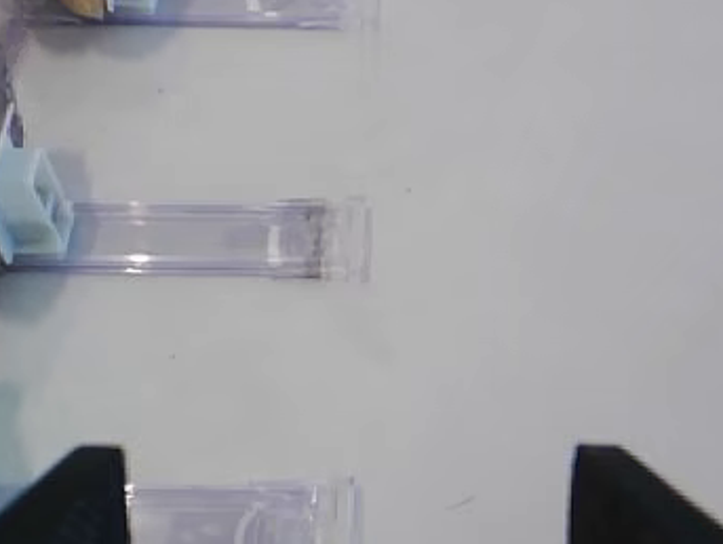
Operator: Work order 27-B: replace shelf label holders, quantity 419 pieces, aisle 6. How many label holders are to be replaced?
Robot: The work order calls for 419 pieces.
Operator: So how far is the spot at pixel x=686, y=41 from the point at x=241, y=538? Give it in centimetres. Don't use digits.
Robot: thirty-one centimetres
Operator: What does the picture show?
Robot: Clear plastic strips or channels, one with a light blue plastic piece at its left end, lie on a pale grey surface with two dark gripper fingers at the bottom edge.
Operator: What's the depth to the spot at pixel x=431, y=372? Give it in centimetres. Don't use digits.
Robot: thirty-seven centimetres
Operator: Between the point at x=241, y=538 and the spot at pixel x=686, y=41, what's closest to the camera?
Robot: the point at x=241, y=538
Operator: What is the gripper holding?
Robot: The gripper doesn't appear to be holding anything.
